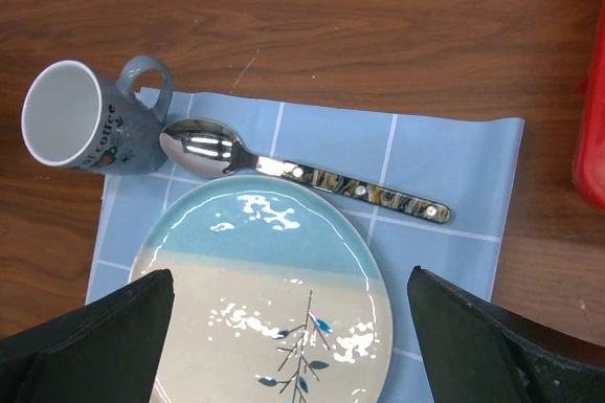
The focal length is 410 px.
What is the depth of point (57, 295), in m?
0.374
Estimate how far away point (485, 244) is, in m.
0.242
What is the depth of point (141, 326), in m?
0.119
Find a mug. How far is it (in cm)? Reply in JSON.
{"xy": [73, 98], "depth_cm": 27.9}
